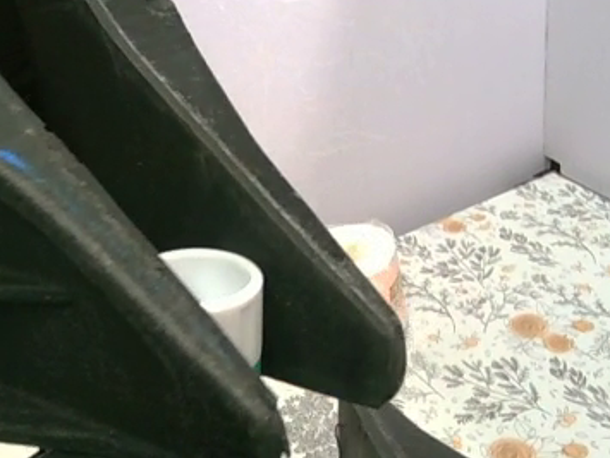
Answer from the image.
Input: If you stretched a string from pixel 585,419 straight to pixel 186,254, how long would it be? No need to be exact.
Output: 62 cm
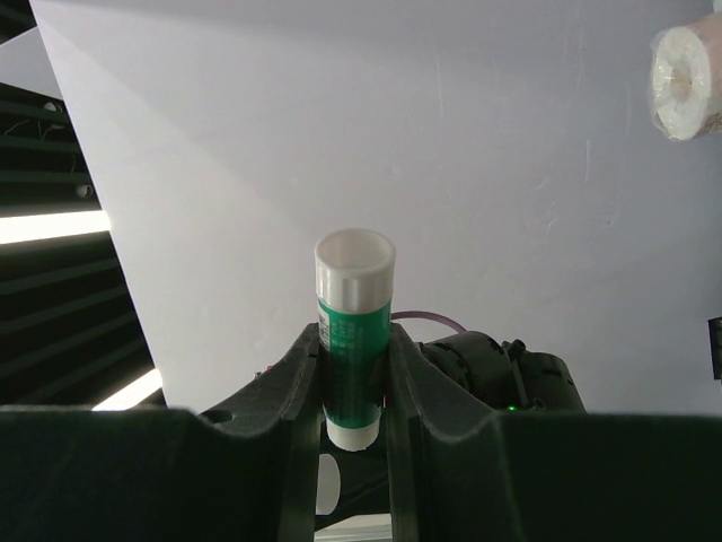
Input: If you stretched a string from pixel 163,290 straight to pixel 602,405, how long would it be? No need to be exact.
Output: 78 cm
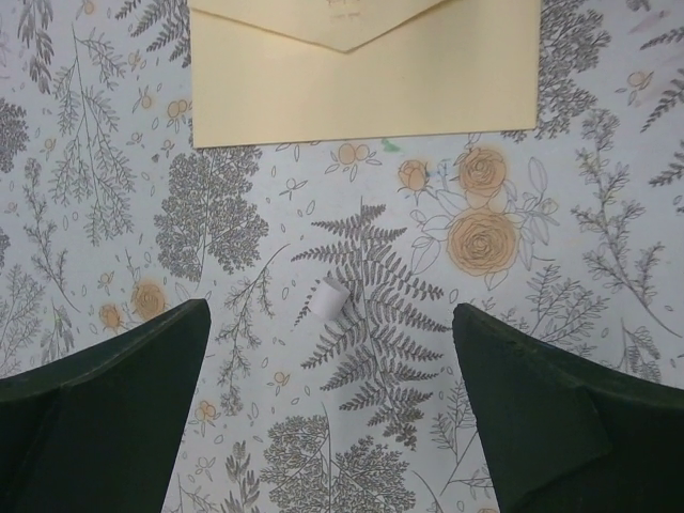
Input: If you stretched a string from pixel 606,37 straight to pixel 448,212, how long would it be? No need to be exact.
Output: 12 cm
